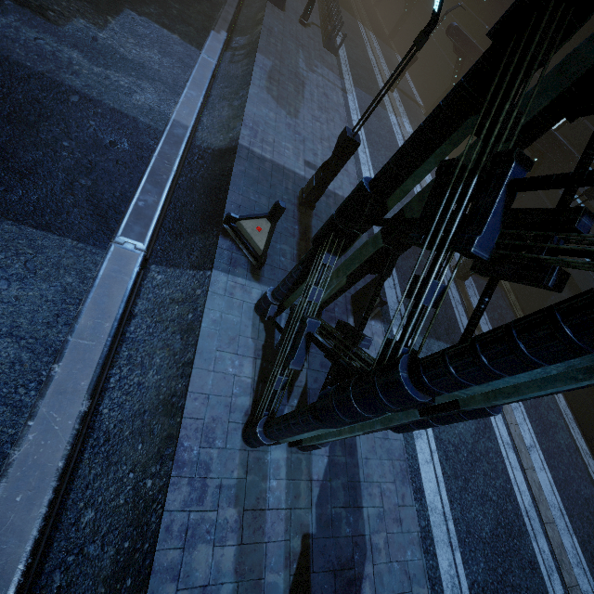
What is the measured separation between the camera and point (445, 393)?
2.45 m

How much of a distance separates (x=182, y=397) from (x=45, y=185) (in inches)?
230

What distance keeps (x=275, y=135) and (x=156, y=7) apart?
29.5 feet

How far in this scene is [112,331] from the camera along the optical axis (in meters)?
5.27

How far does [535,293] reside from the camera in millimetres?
14188

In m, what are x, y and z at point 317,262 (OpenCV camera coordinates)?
(0.33, -0.54, 4.63)

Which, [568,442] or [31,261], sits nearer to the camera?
[31,261]

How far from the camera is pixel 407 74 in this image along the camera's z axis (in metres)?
29.0

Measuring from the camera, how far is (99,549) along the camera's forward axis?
4.22 m

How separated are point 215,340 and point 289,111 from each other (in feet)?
34.9

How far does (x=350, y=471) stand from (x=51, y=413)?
17.0ft

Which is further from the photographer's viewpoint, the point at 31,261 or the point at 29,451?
the point at 31,261

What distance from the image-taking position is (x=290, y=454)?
544 cm

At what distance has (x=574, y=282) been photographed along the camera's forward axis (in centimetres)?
1284

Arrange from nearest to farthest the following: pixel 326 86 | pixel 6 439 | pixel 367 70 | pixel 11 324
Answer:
pixel 6 439
pixel 11 324
pixel 326 86
pixel 367 70

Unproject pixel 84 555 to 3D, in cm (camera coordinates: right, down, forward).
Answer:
(-299, 364, 418)

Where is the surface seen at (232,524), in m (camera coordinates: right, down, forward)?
(-0.97, 3.44, 4.49)

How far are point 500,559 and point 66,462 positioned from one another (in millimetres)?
8942

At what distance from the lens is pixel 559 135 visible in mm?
13594

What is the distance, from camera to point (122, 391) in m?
5.43

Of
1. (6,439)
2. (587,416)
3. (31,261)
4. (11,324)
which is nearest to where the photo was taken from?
(6,439)

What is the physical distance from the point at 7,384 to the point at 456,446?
9562 millimetres
